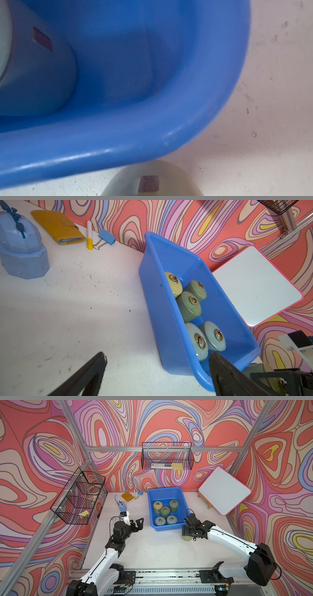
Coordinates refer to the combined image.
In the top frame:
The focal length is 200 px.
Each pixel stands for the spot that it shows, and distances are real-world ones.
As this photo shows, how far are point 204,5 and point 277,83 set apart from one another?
0.485 ft

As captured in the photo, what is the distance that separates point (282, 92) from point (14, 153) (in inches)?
8.09

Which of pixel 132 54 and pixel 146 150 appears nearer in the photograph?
pixel 146 150

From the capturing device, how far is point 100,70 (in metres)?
0.20

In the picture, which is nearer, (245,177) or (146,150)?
(146,150)

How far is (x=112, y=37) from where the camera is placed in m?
0.20

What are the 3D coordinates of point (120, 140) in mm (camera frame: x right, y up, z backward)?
(-13, -15, -70)

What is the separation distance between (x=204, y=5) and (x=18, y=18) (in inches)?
4.41

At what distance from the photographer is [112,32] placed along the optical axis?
0.20 meters

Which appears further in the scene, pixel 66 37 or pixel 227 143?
pixel 66 37

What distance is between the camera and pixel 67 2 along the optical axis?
207 mm

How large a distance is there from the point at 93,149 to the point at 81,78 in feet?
0.46

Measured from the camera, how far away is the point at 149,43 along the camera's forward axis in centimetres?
19.6

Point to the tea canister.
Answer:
(149, 194)

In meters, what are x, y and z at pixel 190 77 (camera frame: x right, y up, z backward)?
(0.012, 0.006, -0.073)

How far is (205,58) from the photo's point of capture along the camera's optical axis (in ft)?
0.24

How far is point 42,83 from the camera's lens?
5.82 inches

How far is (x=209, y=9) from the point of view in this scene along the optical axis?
74mm
